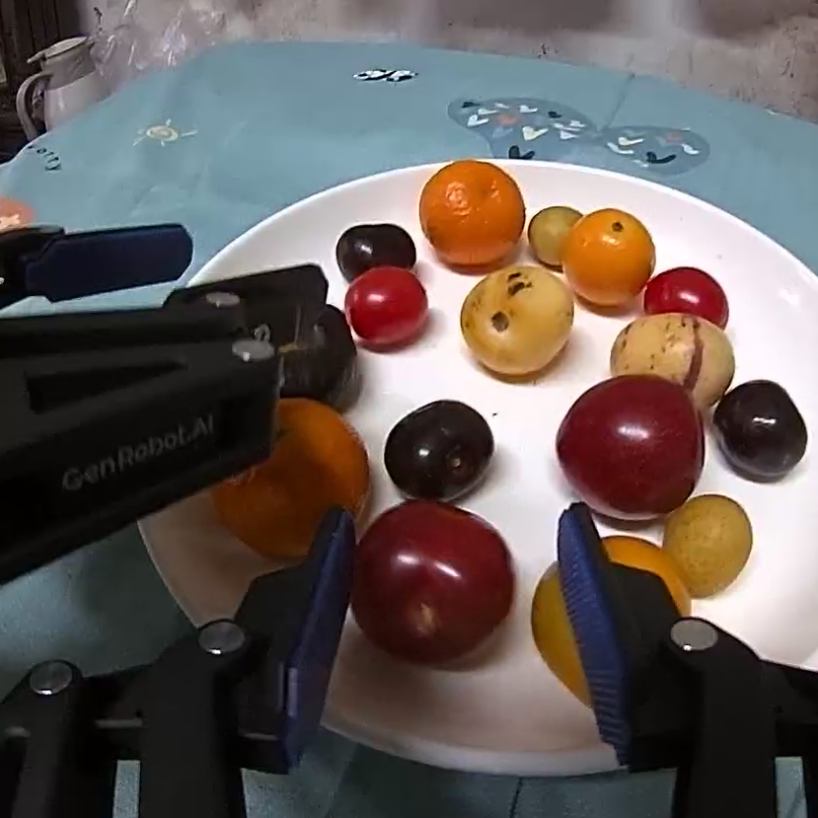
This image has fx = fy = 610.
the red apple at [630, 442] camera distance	0.154 metres
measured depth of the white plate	0.127 metres
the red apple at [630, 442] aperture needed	0.041 metres
